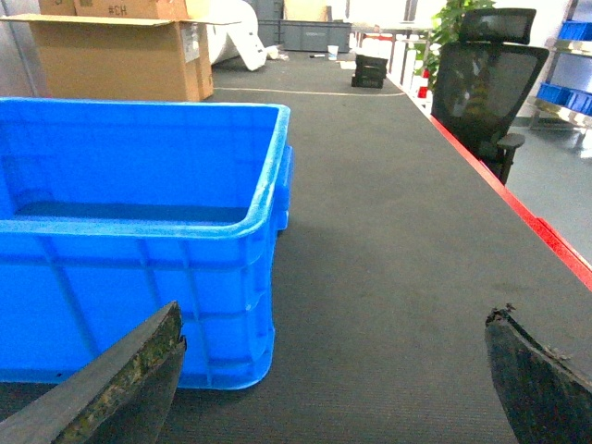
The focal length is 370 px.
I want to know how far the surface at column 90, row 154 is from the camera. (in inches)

21.3 inches.

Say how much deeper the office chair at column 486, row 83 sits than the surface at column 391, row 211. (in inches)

45.2 inches.

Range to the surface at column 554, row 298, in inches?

17.6 inches.

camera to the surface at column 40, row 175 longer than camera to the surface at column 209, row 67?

No.

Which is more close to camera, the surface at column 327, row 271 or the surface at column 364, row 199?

The surface at column 327, row 271.

